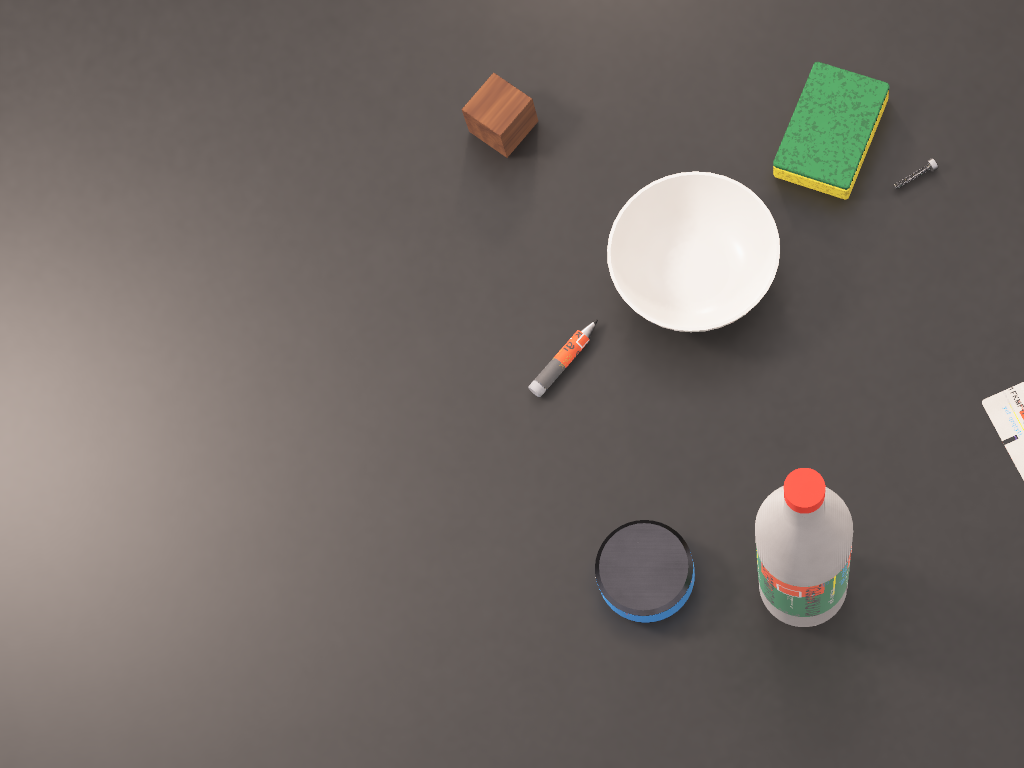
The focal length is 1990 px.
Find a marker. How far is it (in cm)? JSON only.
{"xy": [562, 360], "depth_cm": 180.3}
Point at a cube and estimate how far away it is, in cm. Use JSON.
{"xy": [500, 115], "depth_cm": 185.6}
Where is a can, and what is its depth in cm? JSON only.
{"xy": [645, 571], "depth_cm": 170.7}
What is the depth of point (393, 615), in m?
1.76
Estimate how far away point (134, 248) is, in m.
1.92
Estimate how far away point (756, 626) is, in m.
1.71
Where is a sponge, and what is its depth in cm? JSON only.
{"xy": [831, 130], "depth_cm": 182.7}
